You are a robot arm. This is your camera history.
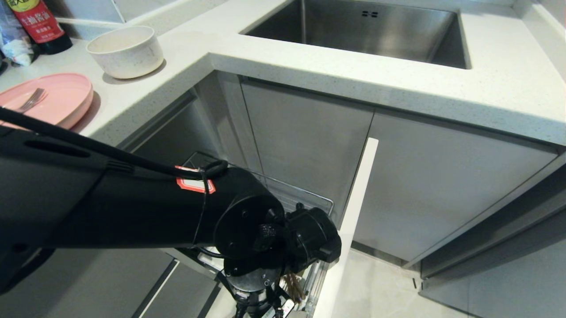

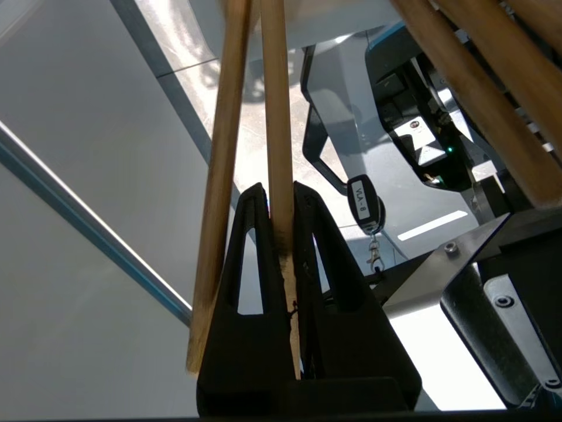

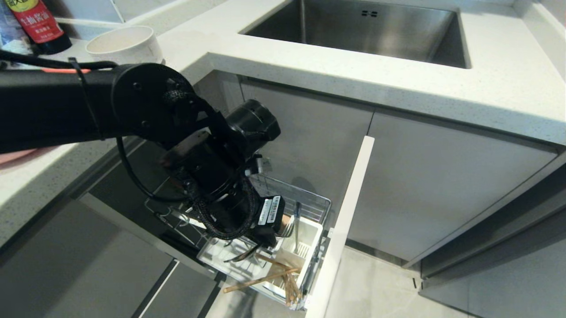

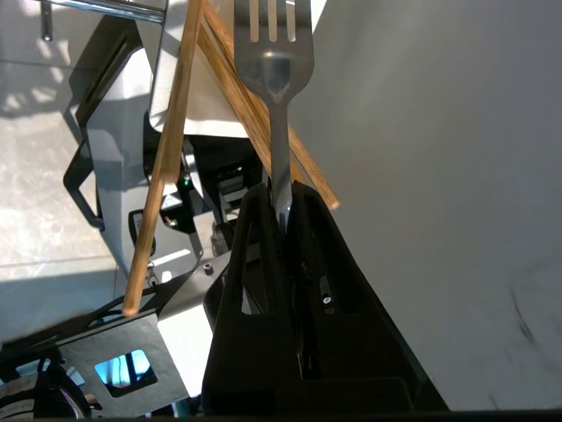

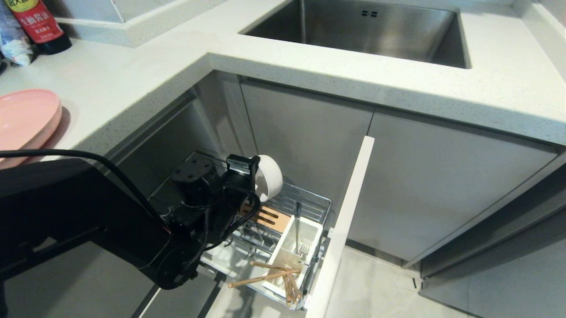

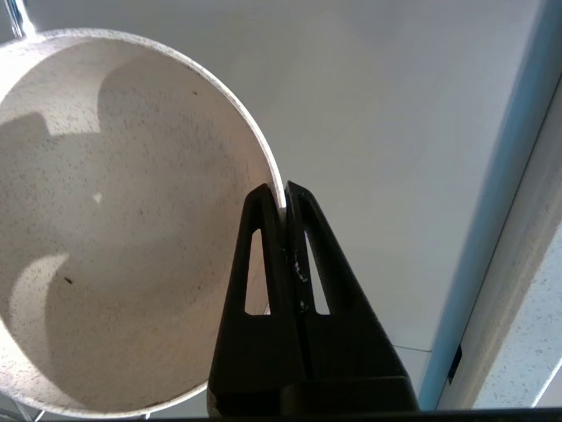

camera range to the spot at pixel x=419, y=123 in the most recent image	21.9 cm
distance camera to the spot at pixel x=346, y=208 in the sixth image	25.7 cm
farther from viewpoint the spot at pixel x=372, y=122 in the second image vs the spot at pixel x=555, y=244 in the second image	The spot at pixel x=372, y=122 in the second image
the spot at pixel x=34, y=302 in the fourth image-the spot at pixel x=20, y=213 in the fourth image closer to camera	The spot at pixel x=20, y=213 in the fourth image
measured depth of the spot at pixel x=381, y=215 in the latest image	25.5 cm
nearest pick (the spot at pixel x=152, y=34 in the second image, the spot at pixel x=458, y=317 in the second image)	The spot at pixel x=458, y=317 in the second image
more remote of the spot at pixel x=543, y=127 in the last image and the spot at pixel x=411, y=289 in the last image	The spot at pixel x=411, y=289 in the last image
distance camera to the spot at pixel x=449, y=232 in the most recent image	25.3 cm
